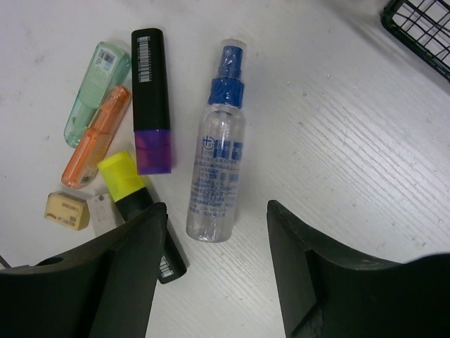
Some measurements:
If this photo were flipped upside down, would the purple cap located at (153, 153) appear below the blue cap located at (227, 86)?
no
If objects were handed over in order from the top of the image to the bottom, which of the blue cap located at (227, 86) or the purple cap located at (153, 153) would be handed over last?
the purple cap
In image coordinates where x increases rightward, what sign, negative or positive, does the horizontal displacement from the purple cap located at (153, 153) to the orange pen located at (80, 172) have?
negative
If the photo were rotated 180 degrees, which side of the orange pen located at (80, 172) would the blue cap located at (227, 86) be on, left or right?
left
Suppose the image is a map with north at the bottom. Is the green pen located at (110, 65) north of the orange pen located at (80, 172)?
no
